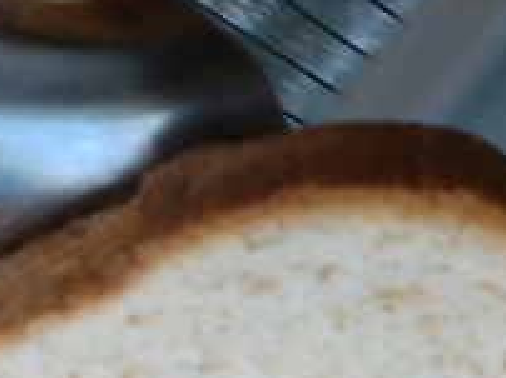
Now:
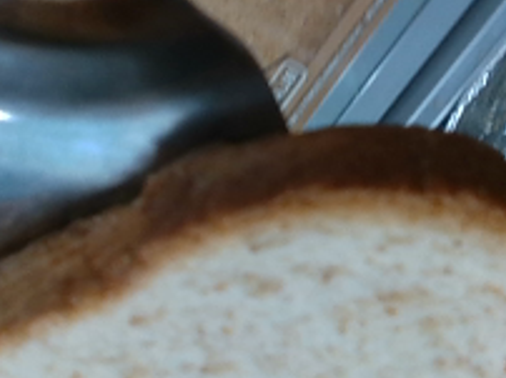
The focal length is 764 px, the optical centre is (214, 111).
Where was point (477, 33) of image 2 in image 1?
out of view
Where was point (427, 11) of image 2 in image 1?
out of view
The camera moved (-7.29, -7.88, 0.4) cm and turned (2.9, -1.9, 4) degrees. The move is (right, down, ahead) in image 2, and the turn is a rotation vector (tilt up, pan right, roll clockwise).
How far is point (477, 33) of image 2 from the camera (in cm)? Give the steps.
Match in image 1: out of view, so can't triangulate
Estimated depth ≈ 27.6 cm
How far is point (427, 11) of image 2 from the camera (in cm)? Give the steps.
Match in image 1: out of view, so can't triangulate
Estimated depth ≈ 28.4 cm
